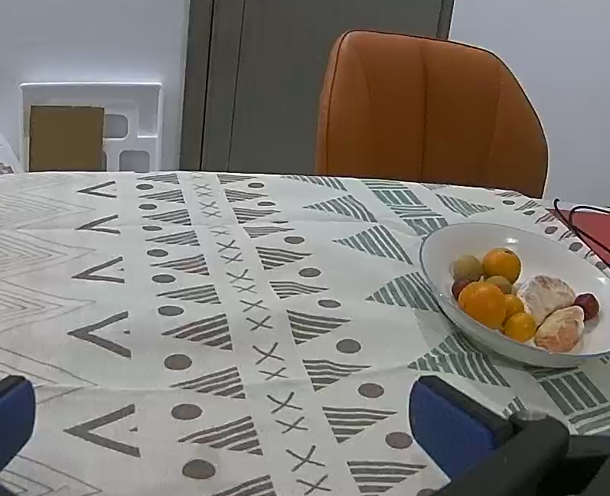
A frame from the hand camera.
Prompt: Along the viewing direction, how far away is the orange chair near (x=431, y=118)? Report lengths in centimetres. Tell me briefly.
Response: Roughly 98 centimetres from the viewpoint.

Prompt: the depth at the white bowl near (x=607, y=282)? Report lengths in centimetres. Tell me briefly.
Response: Close to 49 centimetres.

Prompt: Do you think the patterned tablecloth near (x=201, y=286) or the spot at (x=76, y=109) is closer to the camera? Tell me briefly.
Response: It's the patterned tablecloth near (x=201, y=286).

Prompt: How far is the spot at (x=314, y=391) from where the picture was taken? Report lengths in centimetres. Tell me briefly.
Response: It's about 36 centimetres away.

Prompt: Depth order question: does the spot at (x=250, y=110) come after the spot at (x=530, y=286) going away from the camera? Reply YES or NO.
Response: YES.

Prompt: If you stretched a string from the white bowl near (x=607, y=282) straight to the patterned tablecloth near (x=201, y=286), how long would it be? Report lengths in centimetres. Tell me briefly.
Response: 37 centimetres or so.

